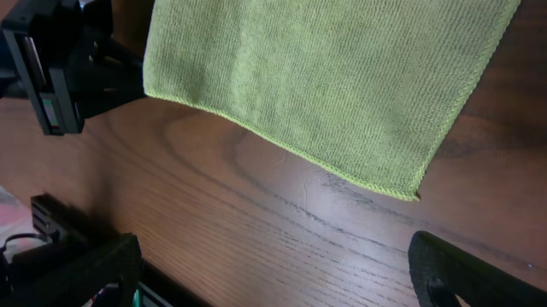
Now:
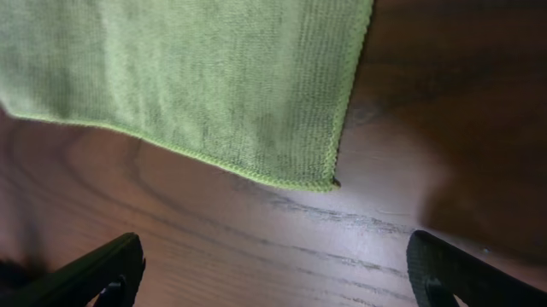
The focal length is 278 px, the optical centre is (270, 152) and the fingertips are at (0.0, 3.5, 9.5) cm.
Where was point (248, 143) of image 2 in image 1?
[350, 152]
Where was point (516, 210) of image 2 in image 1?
out of view
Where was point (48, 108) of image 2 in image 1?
[186, 93]
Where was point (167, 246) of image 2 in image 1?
[246, 220]
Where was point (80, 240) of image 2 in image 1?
[156, 201]
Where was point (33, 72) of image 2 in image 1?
[182, 65]
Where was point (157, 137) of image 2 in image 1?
[267, 132]
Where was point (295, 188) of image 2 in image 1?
[384, 193]
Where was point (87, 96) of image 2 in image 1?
[213, 89]
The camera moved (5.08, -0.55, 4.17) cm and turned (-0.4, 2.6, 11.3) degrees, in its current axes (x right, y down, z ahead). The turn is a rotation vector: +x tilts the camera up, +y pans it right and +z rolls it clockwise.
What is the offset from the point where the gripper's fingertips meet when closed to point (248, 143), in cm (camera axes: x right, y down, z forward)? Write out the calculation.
In image 1: (350, 152)
Lens distortion: small
Corrected for the turn = (350, 152) rotated by (0.4, -2.6, -11.3) degrees = (335, 136)
Shift in x = 335 - 248 = 87 px
Pixels from centre = 335 - 270 = 65 px
Depth = (focal length · move right - pixels from centre · move ahead) / shift = (278 · 5.08 - 65 · 4.17) / 87 = (1412.24 - 271.05) / 87 = 1141.19 / 87 = 13.1 cm
Right of the camera = (x - centre x) · depth / focal length = (248 - 270) · 13.1 / 278 = -1.0 cm
Down from the camera = (y - centre y) · depth / focal length = (143 - 152) · 13.1 / 278 = -0.4 cm
Offset = (right, down, depth) - fingertips = (-1.0, -0.4, 13.1) - (0.0, 3.5, 9.5) = (-1.0, -3.9, 3.6) cm
Would the fingertips close on that exact spot? no
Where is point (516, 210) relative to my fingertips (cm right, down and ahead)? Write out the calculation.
In image 1: out of view, so can't triangulate
Depth ≈ 8.8 cm
Right of the camera = (x - centre x) · depth / focal length = (516 - 270) · 8.8 / 278 = 7.8 cm
Down from the camera = (y - centre y) · depth / focal length = (210 - 152) · 8.8 / 278 = 1.8 cm
Offset = (right, down, depth) - fingertips = (7.8, 1.8, 8.8) - (0.0, 3.5, 9.5) = (7.8, -1.7, -0.7) cm
Would the fingertips close on that exact spot? no
